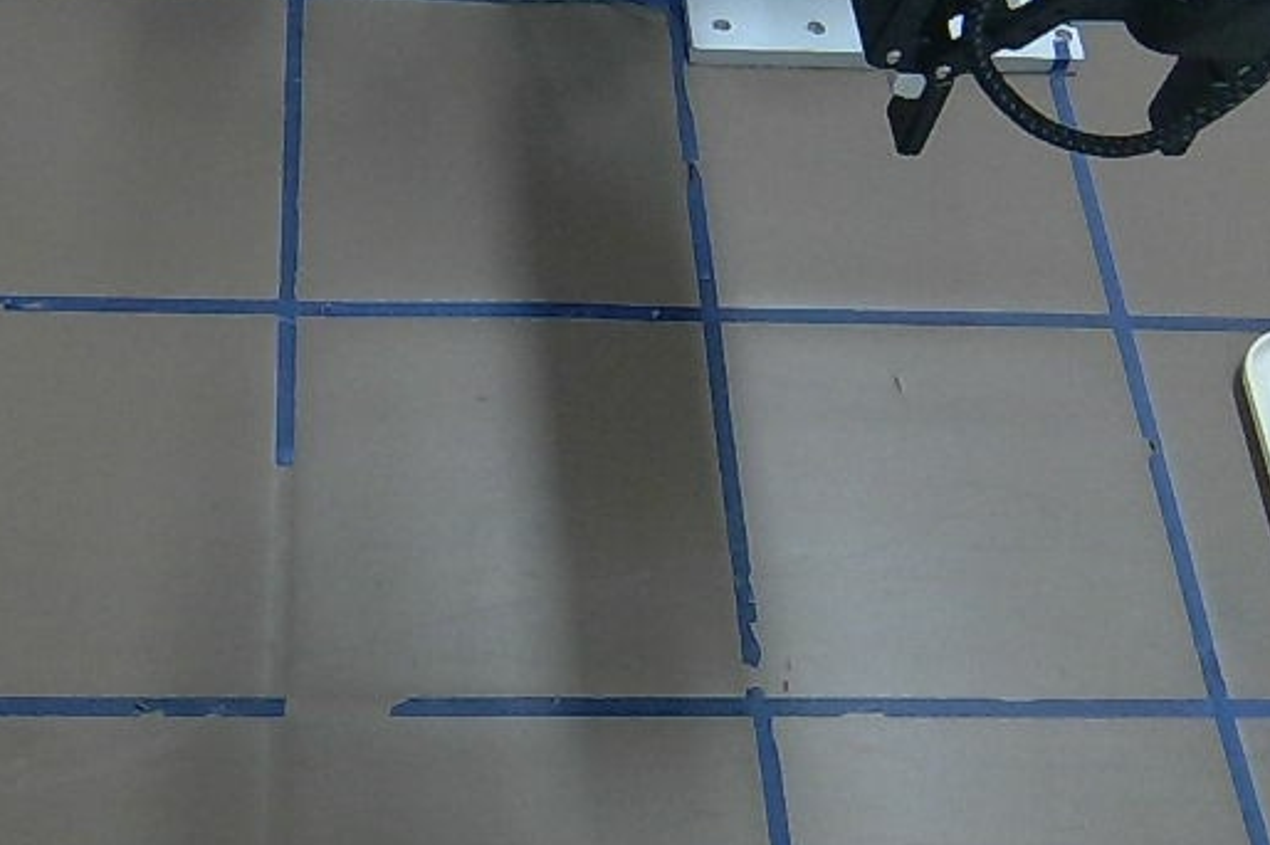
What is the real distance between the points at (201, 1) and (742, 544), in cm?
48.7
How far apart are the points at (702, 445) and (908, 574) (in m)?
0.128
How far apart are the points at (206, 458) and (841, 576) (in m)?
0.342
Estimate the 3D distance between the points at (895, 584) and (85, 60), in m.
0.568
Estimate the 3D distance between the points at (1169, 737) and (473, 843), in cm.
35.8
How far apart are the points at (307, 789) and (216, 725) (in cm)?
5.5
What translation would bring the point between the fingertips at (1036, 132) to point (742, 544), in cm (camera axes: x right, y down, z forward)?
-3.9, 15.7, 32.5
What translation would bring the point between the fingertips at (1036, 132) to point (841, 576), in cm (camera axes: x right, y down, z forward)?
1.3, 17.4, 32.2
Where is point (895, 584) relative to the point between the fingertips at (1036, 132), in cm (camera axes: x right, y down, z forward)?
4.0, 17.8, 31.8
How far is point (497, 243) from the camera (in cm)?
99.9
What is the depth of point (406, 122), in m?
1.041
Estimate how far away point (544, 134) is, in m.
1.041
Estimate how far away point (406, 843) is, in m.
0.825
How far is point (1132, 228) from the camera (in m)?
1.032
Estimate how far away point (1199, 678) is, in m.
0.879
